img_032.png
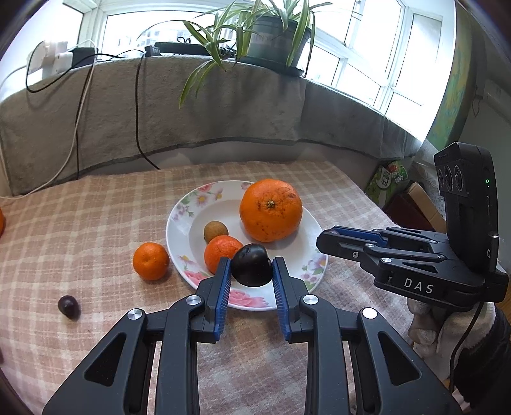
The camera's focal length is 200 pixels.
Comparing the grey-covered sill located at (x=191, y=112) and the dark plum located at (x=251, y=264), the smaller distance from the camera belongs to the dark plum.
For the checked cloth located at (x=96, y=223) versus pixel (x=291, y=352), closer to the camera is pixel (x=291, y=352).
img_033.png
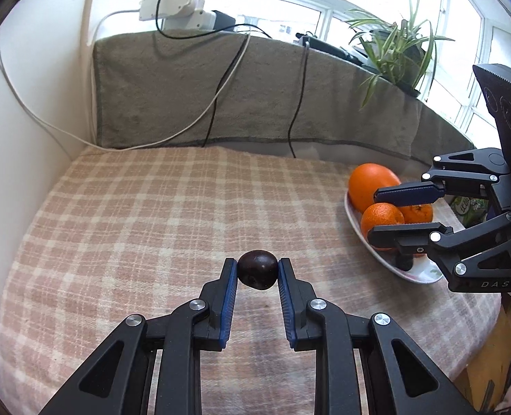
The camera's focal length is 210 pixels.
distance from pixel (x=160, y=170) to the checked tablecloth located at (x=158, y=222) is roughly 97 millimeters
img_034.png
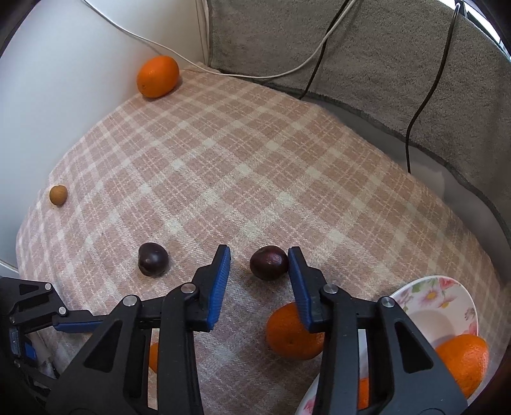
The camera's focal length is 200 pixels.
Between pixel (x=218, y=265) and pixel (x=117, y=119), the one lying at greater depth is pixel (x=117, y=119).
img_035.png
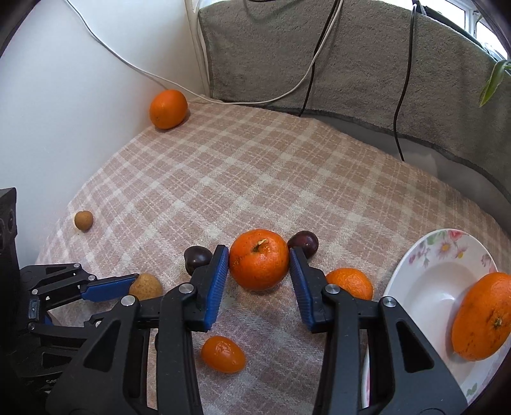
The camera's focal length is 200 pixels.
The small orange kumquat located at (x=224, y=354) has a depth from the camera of 88 millimeters.
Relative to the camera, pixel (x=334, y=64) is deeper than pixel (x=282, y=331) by 82 millimeters.
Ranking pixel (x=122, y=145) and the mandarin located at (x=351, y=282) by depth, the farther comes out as pixel (x=122, y=145).
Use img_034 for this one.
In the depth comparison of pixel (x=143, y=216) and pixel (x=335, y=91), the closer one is pixel (x=143, y=216).
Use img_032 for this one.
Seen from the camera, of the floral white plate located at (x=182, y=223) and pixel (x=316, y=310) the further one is the floral white plate located at (x=182, y=223).
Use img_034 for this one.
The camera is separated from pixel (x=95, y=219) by 141 millimeters.
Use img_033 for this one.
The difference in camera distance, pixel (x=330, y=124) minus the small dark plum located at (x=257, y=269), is 242 millimeters.
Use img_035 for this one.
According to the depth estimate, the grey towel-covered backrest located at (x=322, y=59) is 196 millimeters from the camera.
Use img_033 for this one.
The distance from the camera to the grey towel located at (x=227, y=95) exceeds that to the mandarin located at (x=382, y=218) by 166 millimeters.
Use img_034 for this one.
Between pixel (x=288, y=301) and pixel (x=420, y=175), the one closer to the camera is pixel (x=288, y=301).
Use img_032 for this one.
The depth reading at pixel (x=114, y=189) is 251 millimeters.
